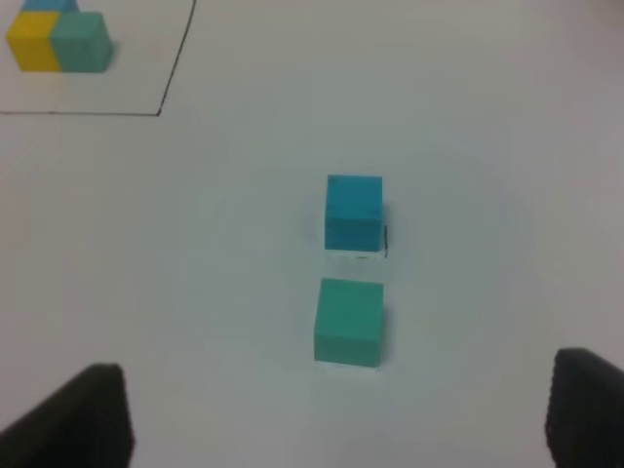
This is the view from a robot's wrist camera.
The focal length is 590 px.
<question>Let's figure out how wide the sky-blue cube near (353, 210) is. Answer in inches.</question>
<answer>That'd be about 1.6 in.</answer>
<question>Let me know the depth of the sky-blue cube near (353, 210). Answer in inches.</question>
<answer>Depth: 16.4 in.</answer>
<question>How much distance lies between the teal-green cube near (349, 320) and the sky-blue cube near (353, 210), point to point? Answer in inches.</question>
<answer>3.4 in</answer>
